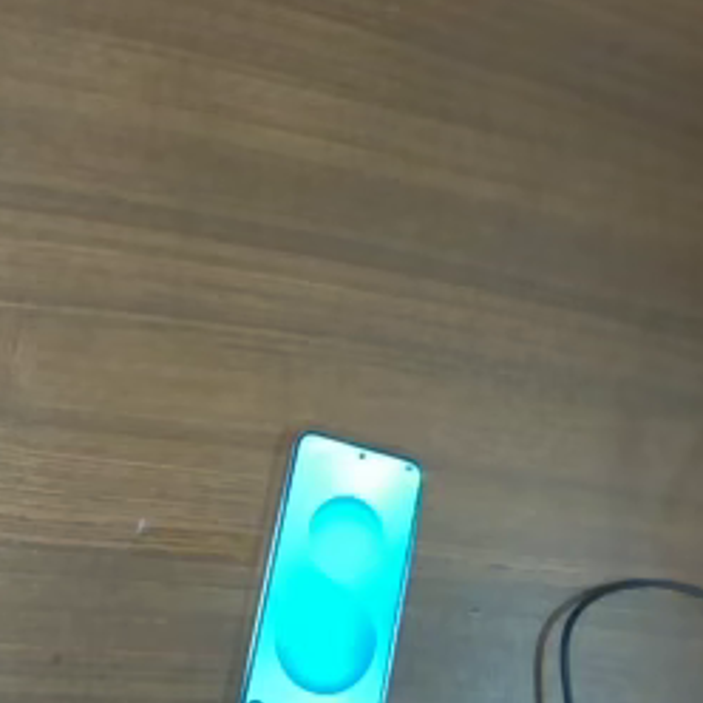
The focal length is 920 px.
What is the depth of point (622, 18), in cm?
55.8
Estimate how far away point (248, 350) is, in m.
0.454
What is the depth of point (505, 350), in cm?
49.8
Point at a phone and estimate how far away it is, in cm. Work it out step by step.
Pixel: (347, 525)
Edge pixels: (265, 582), (402, 608)
Size in the image = sqrt((402 - 265)**2 + (608 - 582)**2) = 139 px
Physical size ~ 7.0 cm
Depth = focal length * physical size / size in the image = 920 * 7.0 / 139 = 46.3 cm
